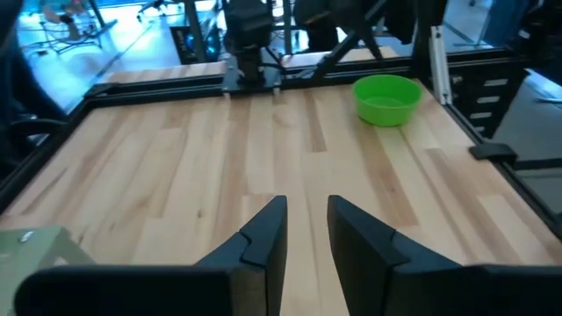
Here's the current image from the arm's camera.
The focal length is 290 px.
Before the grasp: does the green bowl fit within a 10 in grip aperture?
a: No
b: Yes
b
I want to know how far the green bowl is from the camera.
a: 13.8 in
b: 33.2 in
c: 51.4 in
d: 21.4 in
d
